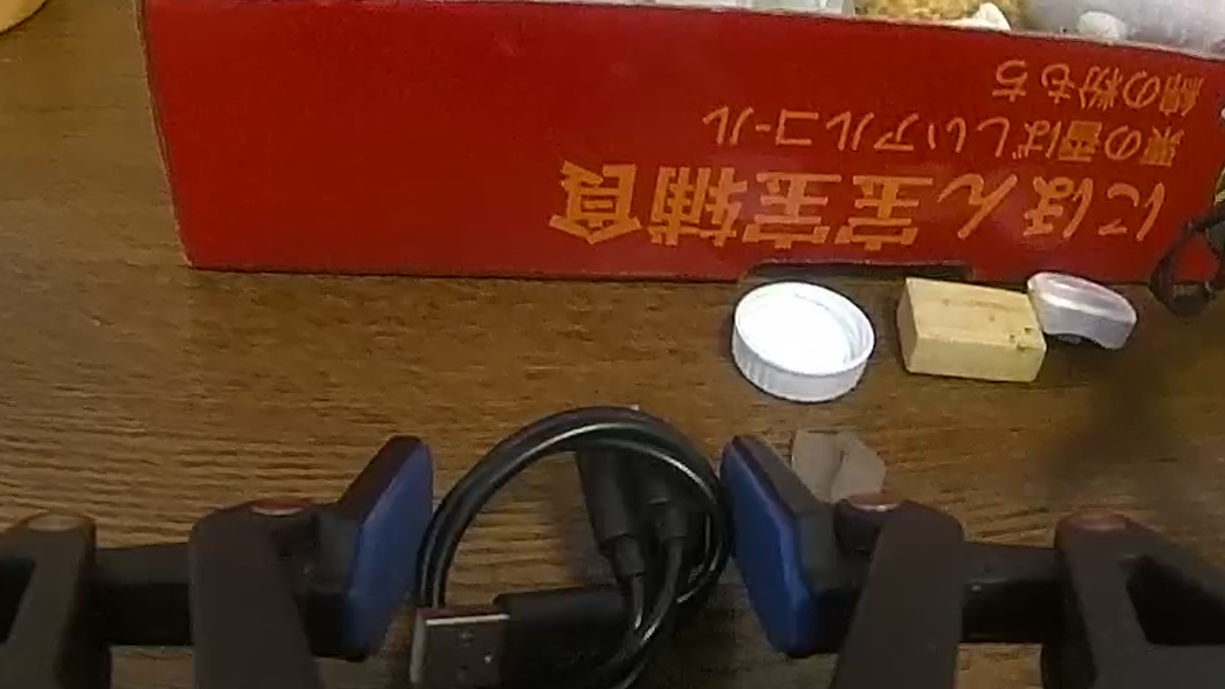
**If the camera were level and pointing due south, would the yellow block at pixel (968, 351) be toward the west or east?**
West.

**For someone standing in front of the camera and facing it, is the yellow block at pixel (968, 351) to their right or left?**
Left.

